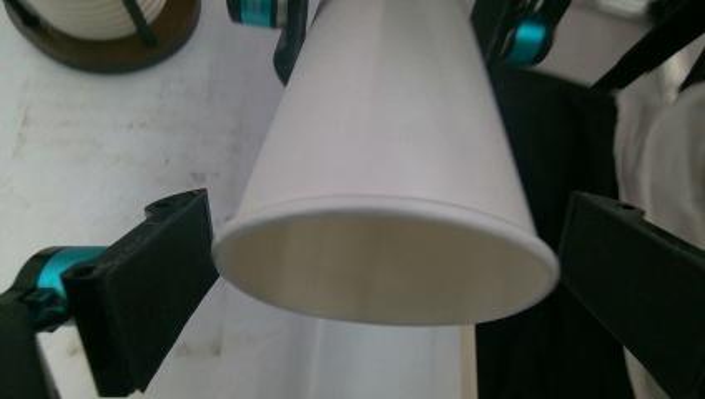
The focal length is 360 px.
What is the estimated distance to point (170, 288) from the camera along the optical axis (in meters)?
0.075

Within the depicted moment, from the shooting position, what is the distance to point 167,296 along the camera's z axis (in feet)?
0.242

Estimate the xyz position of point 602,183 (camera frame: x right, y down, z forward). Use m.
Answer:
(0.263, -0.015, 0.373)

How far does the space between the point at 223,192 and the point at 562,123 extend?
35.9cm

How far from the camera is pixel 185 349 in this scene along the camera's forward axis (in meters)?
0.191

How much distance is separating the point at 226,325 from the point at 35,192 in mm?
129

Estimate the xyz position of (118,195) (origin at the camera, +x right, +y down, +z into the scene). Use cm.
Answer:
(-13.2, -0.2, 20.4)

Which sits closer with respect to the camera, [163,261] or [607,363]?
[163,261]

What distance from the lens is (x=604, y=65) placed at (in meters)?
0.996

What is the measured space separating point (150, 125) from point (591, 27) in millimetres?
1226

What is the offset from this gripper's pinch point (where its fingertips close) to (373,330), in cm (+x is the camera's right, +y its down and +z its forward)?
(0.2, 7.0, 9.7)

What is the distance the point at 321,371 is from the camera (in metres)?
0.199

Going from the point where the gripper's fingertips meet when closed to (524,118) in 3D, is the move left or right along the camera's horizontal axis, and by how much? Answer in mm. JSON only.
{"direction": "right", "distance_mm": 176}

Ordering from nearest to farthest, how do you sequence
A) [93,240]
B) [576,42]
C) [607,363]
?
[93,240]
[607,363]
[576,42]

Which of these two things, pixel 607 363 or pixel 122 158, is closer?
pixel 122 158

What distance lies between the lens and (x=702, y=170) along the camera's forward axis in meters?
0.330

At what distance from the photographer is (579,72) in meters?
0.980

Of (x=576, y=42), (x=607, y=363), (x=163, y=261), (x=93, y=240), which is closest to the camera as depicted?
(x=163, y=261)

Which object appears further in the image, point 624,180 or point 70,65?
point 624,180

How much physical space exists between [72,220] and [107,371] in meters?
0.176

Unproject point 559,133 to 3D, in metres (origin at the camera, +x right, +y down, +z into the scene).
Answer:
(0.223, -0.069, 0.383)

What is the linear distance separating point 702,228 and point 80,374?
1.554ft

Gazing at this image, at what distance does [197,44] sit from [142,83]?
0.044m

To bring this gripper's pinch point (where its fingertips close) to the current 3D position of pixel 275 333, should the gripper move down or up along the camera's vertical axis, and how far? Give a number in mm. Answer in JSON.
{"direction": "down", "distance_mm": 69}

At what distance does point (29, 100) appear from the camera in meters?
0.208

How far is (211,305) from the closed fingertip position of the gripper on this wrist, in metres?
0.133

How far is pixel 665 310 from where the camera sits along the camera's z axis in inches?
2.44
